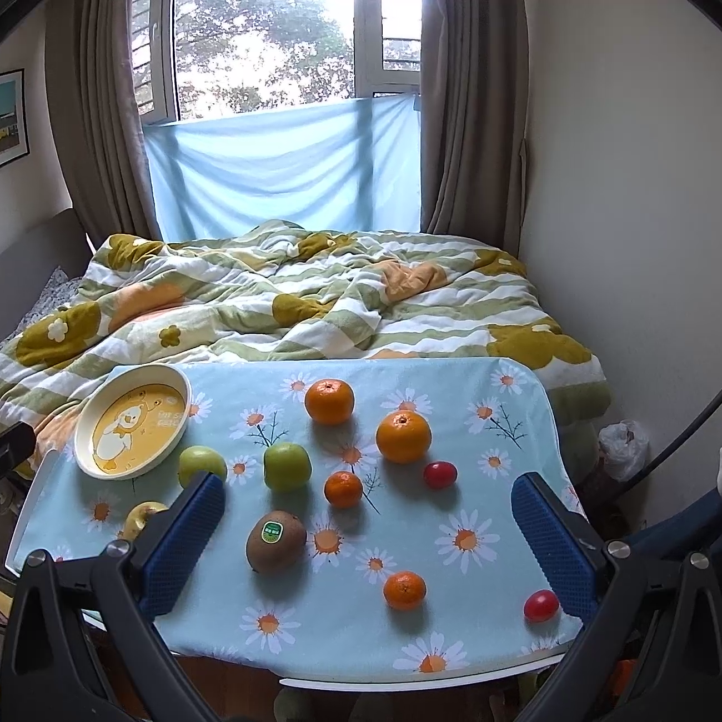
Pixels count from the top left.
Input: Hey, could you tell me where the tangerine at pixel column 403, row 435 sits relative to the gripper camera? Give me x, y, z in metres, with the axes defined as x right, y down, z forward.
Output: (0.038, 0.056, 0.338)
